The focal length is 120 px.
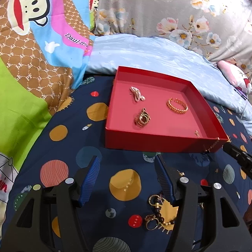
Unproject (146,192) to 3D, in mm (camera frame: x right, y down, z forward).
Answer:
(29, 95, 150)

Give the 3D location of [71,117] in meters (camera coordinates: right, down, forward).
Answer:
(-0.109, -0.016, 0.221)

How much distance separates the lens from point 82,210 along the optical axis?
11.8cm

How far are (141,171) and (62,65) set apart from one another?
0.320 metres

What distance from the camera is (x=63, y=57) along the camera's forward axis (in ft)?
0.899

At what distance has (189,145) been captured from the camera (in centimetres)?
18.2

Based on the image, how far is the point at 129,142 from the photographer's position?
0.173 m

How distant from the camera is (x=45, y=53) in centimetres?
24.0

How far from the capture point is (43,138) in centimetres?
17.8

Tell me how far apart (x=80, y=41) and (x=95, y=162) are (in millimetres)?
480

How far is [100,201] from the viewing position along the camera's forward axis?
13.2 cm

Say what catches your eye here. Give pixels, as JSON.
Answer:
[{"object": "chain", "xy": [212, 146]}, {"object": "bright cartoon quilt", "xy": [9, 87]}]

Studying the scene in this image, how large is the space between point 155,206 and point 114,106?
0.211 m

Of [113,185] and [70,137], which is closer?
[113,185]

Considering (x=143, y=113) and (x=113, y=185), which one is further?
(x=143, y=113)

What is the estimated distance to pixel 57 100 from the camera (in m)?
0.246

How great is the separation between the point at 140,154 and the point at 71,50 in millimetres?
384

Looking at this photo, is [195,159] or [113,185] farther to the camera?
[195,159]
